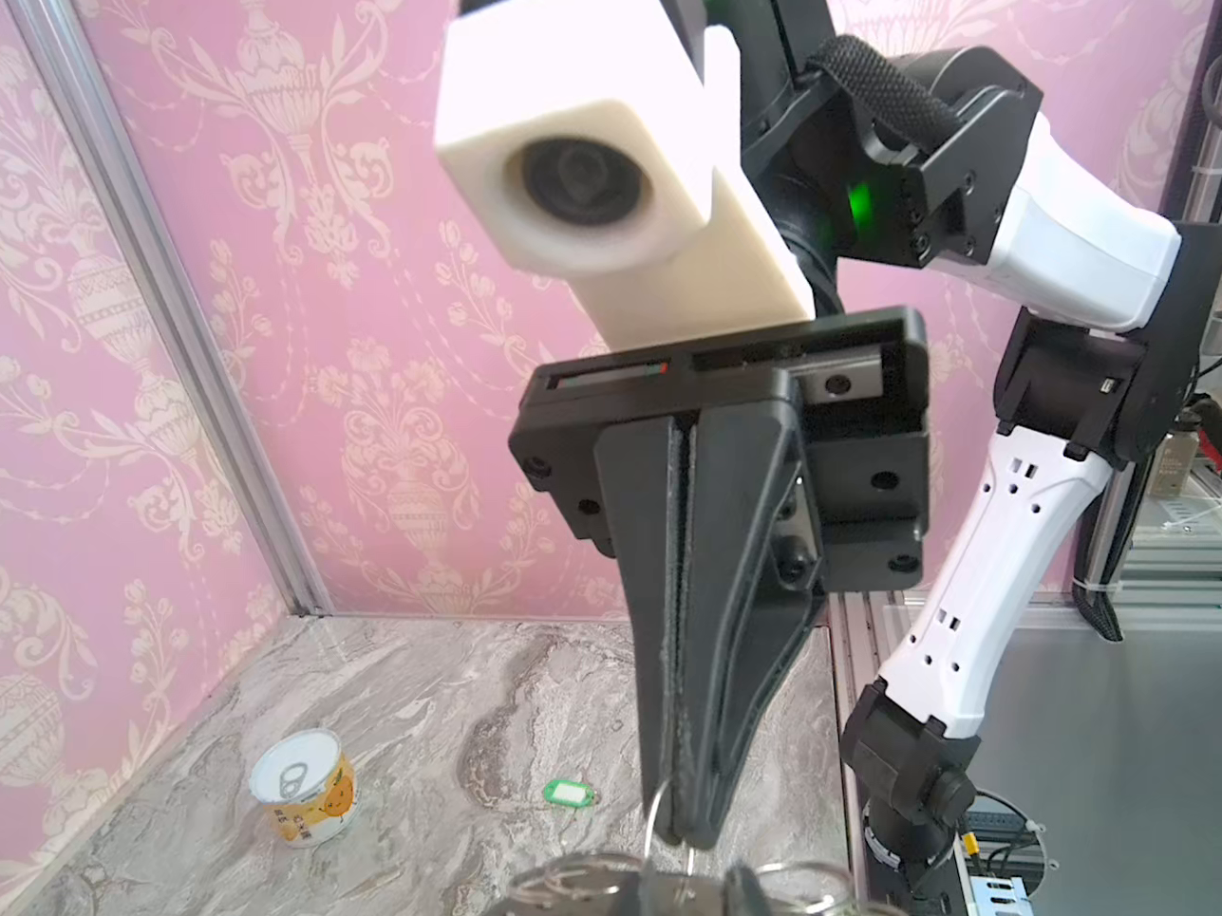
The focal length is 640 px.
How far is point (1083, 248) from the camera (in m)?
0.299
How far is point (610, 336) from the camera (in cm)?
16.2
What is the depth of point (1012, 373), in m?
0.404
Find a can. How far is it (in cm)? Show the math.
Pixel: (300, 784)
Opposite edges: (279, 741), (336, 833)
Apparent span = √((336 − 279)² + (833 − 741)²) = 108 px
Actual span ≈ 9.5 cm
Depth = focal length × actual span ÷ apparent span = 640 × 9.5 ÷ 108 = 56.3 cm
